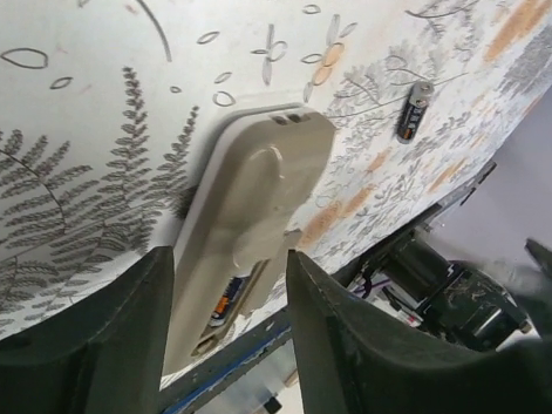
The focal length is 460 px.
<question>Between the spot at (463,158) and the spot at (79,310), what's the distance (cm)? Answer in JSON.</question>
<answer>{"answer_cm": 49.0}</answer>
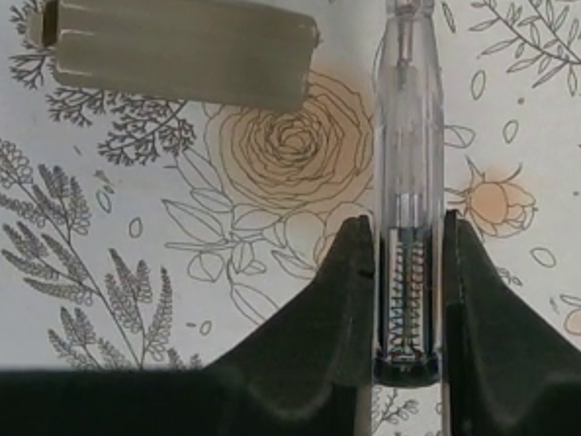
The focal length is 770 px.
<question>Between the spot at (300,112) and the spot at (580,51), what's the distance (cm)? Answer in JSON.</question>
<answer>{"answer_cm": 7.1}</answer>
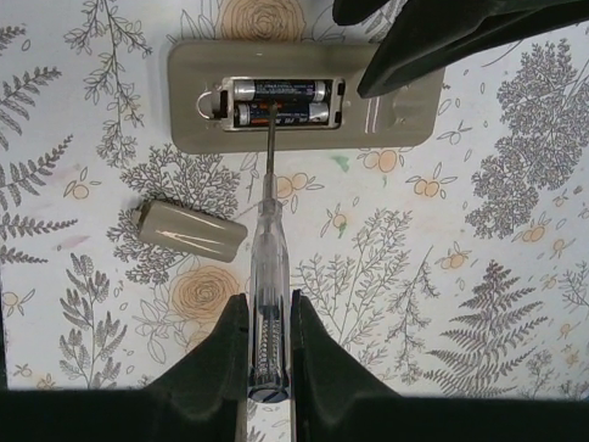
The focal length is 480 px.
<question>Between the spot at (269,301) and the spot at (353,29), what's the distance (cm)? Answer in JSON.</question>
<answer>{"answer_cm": 15.7}</answer>
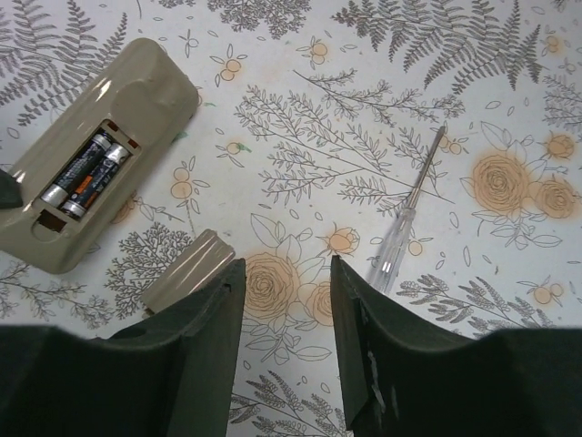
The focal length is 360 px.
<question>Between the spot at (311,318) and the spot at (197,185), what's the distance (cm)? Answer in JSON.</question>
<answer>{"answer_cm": 10.7}</answer>
